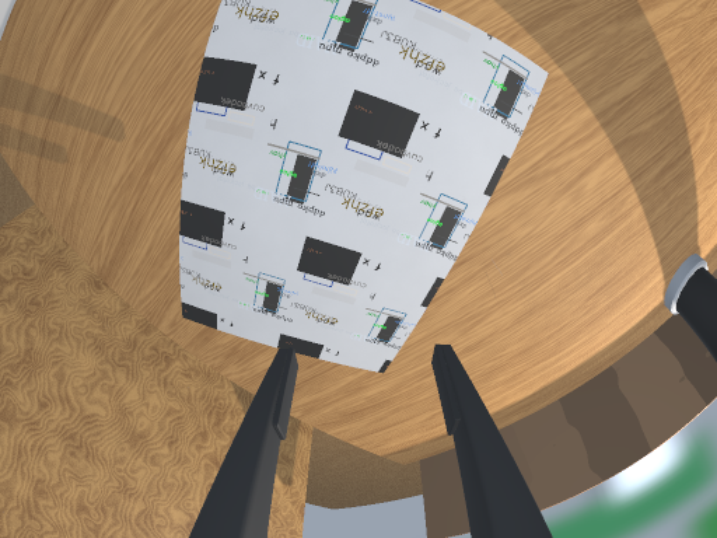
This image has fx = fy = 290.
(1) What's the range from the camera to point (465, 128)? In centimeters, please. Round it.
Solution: Depth: 16cm.
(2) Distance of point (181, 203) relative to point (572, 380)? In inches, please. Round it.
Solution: approx 20in
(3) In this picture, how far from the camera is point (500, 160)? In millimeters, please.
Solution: The depth is 170mm.
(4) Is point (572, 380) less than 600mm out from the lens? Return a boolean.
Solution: True
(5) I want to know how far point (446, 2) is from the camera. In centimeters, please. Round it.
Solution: About 12cm from the camera.
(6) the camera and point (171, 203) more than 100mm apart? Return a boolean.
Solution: True
